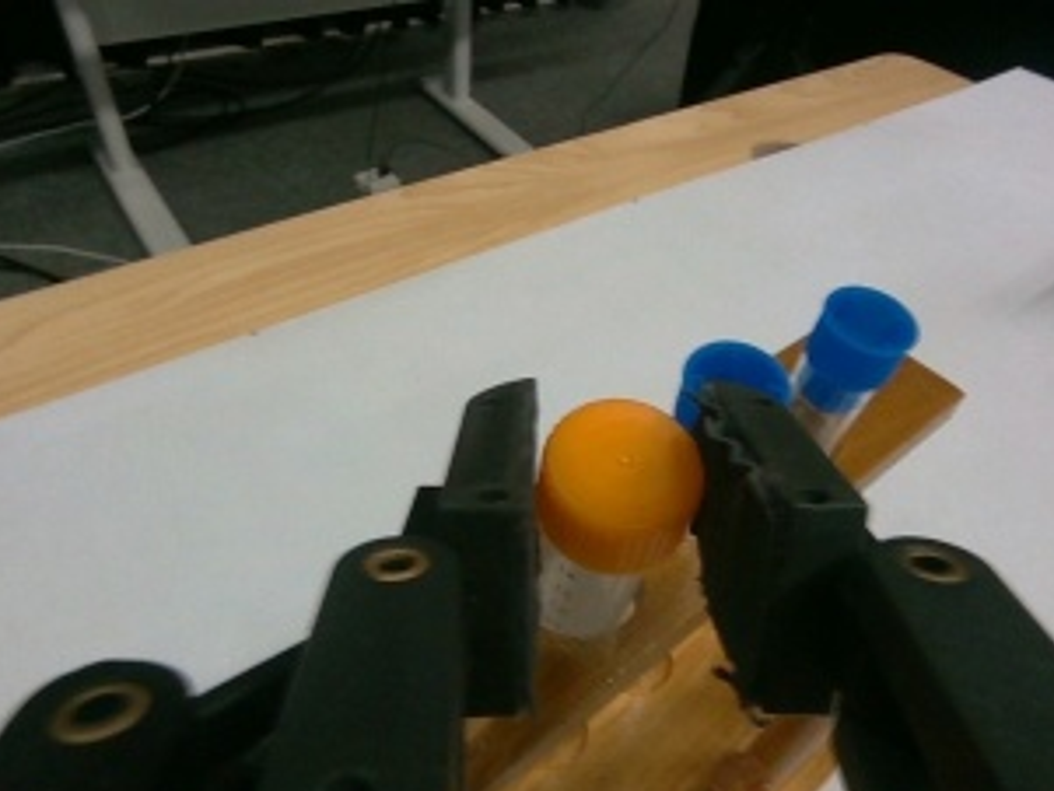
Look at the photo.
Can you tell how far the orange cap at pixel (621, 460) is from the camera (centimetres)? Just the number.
8.8
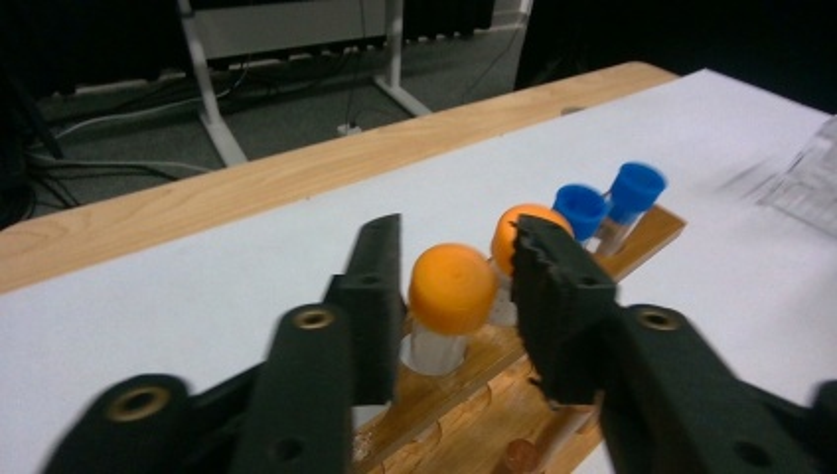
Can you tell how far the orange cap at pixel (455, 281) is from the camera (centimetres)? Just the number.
9.1
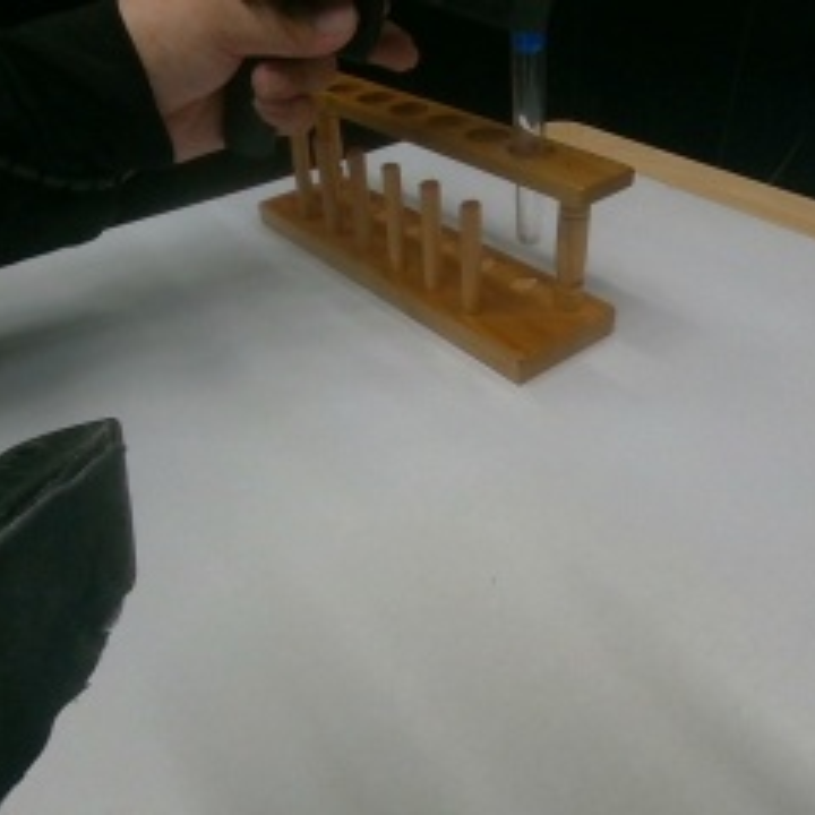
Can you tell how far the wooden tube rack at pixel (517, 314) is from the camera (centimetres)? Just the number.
36.3
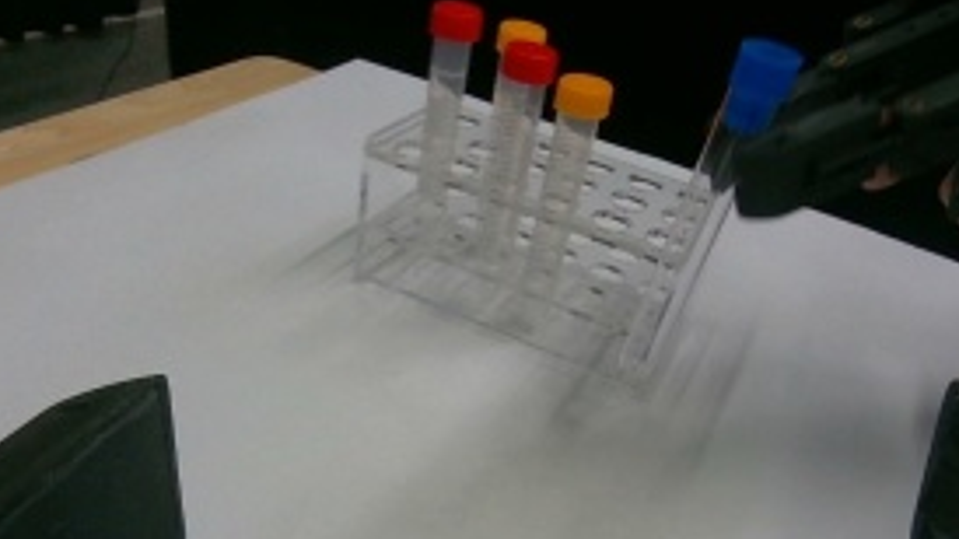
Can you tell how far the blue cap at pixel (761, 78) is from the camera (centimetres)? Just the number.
19.7
